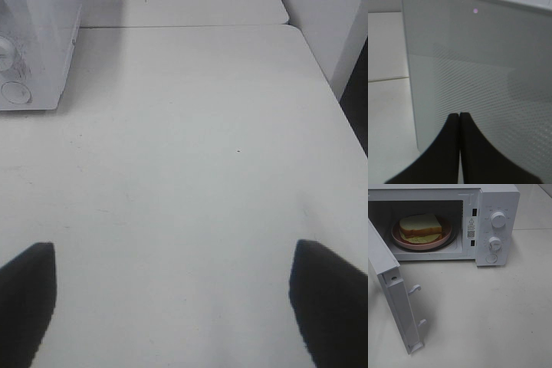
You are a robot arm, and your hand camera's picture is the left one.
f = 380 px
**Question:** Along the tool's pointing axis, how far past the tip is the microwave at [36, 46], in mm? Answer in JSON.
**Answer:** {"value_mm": 371}

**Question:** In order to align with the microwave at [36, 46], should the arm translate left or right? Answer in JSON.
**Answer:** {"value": "left"}

